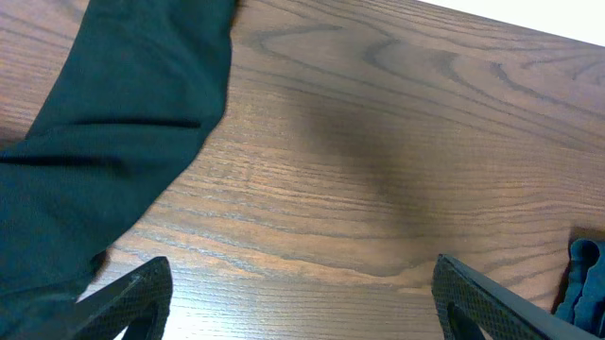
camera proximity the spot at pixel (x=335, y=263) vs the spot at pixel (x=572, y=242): The spot at pixel (x=335, y=263).
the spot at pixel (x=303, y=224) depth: 31.2 cm.
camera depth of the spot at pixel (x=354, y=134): 33.9 cm.
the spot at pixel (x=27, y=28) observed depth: 30.3 cm.
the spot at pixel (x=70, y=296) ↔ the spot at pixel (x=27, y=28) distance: 26.3 cm.
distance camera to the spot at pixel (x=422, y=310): 31.5 cm.
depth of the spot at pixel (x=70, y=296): 26.5 cm.
